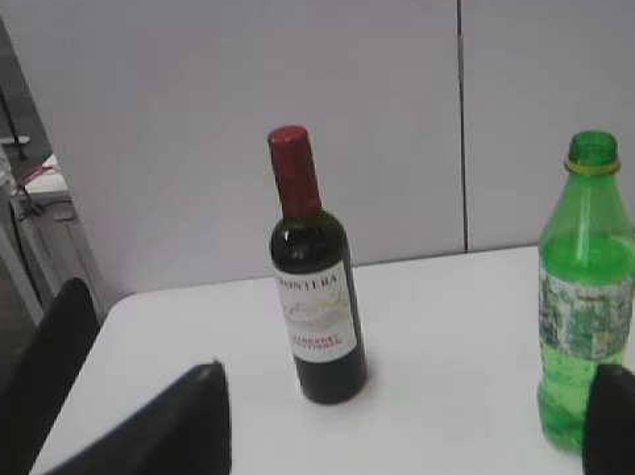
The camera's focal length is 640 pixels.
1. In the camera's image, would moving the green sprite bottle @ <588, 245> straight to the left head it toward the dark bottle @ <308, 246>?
yes
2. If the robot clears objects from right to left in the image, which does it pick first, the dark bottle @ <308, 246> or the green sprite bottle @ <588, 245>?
the green sprite bottle
